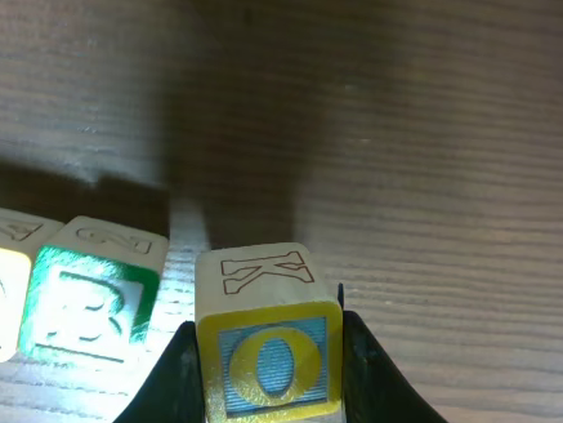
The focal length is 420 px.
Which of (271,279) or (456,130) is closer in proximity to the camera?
(271,279)

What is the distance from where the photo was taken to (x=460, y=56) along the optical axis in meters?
0.137

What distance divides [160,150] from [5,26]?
54 millimetres

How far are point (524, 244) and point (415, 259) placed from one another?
0.139 ft

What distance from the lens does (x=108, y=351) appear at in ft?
0.346

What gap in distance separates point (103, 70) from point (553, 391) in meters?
0.204

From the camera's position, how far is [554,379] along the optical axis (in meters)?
0.172

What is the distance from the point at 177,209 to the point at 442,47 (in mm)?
99

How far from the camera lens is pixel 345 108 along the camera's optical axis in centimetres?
13.3

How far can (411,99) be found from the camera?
137 millimetres

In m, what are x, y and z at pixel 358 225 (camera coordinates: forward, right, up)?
(0.143, 0.026, -0.005)

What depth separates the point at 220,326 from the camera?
8.4cm

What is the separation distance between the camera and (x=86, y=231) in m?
0.114

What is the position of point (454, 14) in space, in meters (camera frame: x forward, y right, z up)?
(0.133, 0.054, 0.062)

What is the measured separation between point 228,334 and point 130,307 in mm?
34

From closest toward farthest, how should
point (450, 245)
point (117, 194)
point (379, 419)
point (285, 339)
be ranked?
point (379, 419) → point (285, 339) → point (117, 194) → point (450, 245)

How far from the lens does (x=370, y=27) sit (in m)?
0.129

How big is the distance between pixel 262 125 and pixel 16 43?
7.4 cm

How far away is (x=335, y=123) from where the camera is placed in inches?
5.27

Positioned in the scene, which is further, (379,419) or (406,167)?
(406,167)

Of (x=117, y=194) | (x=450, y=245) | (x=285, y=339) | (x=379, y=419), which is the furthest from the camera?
(x=450, y=245)

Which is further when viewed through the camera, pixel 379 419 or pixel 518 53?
pixel 518 53

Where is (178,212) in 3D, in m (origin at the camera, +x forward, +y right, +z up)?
(0.131, -0.033, 0.000)
